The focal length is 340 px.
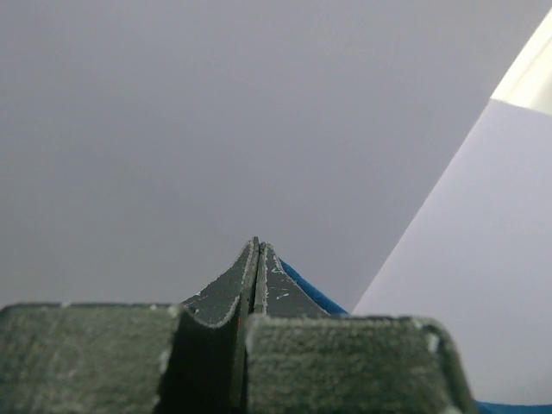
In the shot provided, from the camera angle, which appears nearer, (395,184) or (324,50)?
(324,50)

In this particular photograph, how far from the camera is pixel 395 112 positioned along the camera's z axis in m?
0.76

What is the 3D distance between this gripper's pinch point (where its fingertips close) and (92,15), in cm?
47.3

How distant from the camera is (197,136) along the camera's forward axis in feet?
1.93

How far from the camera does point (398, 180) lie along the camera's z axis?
870mm

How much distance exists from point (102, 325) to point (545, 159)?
93.9 cm

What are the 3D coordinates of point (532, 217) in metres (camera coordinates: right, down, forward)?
(0.563, 0.019, 0.729)

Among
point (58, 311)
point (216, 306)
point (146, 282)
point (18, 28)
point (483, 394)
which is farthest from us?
point (483, 394)

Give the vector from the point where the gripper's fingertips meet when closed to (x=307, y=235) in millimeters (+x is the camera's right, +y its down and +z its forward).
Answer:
(85, 47, 671)

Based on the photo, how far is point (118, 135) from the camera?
53.3 cm

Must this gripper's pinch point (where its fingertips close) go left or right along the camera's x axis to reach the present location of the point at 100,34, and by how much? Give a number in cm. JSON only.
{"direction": "left", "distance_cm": 23.5}

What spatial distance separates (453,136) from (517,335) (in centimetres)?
49.5

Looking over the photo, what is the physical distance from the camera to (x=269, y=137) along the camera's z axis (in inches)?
25.55

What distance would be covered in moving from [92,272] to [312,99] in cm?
52.7

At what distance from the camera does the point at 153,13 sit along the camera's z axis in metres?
0.48

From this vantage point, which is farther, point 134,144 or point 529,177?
point 529,177

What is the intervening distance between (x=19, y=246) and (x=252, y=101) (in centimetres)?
45.8

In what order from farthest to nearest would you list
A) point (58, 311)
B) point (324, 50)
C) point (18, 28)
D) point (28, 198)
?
point (324, 50), point (28, 198), point (18, 28), point (58, 311)

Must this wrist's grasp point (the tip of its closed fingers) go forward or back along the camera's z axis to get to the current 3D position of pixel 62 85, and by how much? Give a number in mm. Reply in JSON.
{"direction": "forward", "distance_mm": 322}

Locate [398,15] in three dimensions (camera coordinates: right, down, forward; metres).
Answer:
(0.241, -0.375, 0.648)

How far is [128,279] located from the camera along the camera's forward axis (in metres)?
0.66

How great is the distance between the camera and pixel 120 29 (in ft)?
1.54

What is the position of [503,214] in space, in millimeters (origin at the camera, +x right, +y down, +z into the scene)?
(531, 12, 776)

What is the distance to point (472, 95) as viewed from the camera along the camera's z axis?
2.771 ft

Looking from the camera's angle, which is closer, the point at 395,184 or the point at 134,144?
the point at 134,144

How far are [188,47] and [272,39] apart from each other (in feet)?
0.47

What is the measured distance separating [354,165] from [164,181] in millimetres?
424
